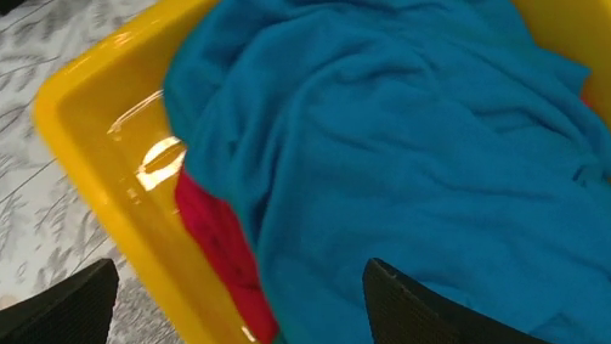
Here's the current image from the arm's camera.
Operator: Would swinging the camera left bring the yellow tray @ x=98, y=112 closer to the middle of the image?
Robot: Yes
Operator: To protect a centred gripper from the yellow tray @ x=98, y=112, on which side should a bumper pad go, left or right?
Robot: Left
